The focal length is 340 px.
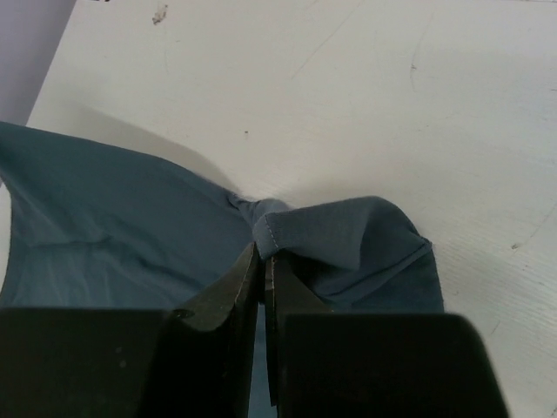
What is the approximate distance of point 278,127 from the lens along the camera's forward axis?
0.35 metres

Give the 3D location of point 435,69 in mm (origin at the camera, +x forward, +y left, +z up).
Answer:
(283, -132, 122)

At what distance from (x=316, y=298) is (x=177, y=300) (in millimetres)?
330

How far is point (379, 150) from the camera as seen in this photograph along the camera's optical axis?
0.967ft

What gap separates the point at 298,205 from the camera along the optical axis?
1.061 ft

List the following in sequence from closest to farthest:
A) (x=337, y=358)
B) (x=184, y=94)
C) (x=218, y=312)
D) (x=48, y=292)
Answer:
(x=337, y=358), (x=218, y=312), (x=184, y=94), (x=48, y=292)

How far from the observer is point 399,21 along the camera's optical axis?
0.31 m

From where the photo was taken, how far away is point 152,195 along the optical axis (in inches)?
16.25

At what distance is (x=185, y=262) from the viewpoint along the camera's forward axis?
0.39 meters

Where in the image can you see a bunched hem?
(296, 230)

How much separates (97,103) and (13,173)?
0.516 feet

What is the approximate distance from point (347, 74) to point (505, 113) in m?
0.14

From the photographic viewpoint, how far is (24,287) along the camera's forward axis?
536mm

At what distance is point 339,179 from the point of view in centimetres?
30.8

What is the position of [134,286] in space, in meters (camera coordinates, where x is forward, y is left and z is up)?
(0.422, 0.180, -0.089)

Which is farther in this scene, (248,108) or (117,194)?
(117,194)

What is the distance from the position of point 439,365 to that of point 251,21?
44.2 centimetres

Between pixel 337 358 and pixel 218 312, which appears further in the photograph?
pixel 218 312
